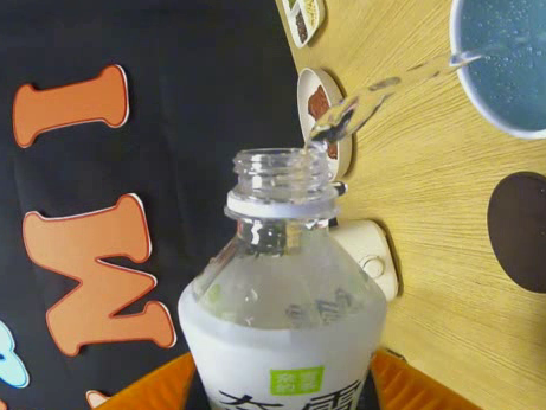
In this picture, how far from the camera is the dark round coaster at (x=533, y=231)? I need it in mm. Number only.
240
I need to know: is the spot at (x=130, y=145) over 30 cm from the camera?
Yep.
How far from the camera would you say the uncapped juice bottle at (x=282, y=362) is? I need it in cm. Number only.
9
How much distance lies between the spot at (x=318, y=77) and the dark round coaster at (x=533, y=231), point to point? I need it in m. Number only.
0.45
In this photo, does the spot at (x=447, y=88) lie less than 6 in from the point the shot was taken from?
Nope.
